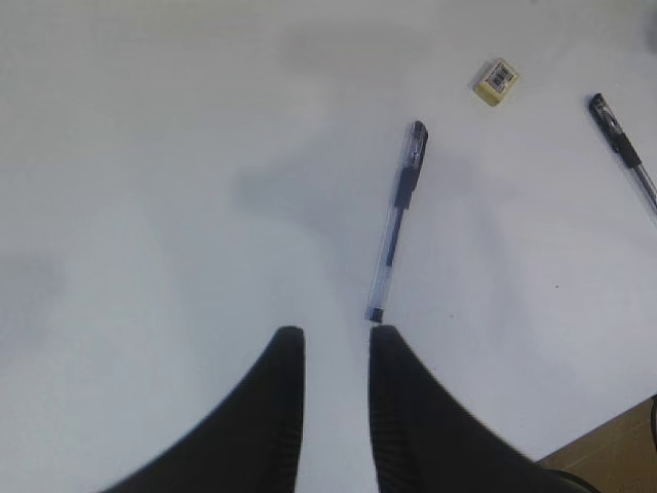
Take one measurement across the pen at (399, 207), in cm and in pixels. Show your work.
True span ~ 14.9 cm
Opposite edges: (373, 322), (420, 122)
Span in the image = sqrt((420 - 373)**2 + (322 - 122)**2) = 205 px
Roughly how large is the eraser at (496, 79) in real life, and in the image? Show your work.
True span ~ 3.5 cm
Opposite edges: (482, 98), (508, 64)
Span in the image = sqrt((508 - 482)**2 + (98 - 64)**2) = 43 px
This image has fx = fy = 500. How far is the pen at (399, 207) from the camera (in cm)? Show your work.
Distance = focal length * true span / span in the image = 500 * 14.9 / 205 = 36.3 cm
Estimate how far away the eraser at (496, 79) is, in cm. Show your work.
Distance = focal length * true span / span in the image = 500 * 3.5 / 43 = 40.7 cm
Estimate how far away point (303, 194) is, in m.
0.341
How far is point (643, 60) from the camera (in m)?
0.452
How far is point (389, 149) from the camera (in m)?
0.366
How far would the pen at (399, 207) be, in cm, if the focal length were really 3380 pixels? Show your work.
Distance = focal length * true span / span in the image = 3380 * 14.9 / 205 = 245.7 cm
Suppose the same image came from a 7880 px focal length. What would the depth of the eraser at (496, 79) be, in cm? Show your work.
Distance = focal length * true span / span in the image = 7880 * 3.5 / 43 = 641.4 cm
